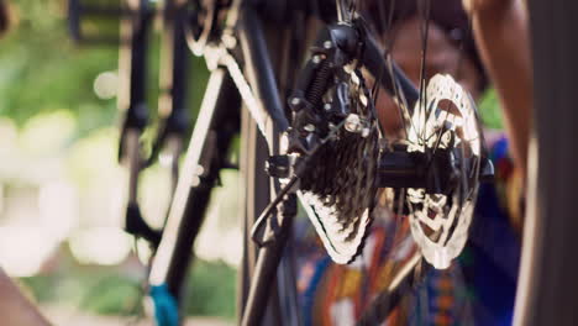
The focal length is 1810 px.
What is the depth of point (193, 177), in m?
1.890
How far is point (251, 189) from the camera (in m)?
1.759
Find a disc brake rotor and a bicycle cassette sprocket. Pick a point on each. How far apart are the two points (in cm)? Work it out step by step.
Disc brake rotor: at (462, 173), depth ≈ 135.3 cm
Bicycle cassette sprocket: at (342, 166), depth ≈ 143.3 cm
Offset across the image ≈ 8.7 cm
Depth offset = 143.3 − 135.3 = 8.0 cm
Straight-line distance = √(offset across the image² + depth offset²) = √(8.7² + 8.0²) = 11.8 cm
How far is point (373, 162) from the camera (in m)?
1.385
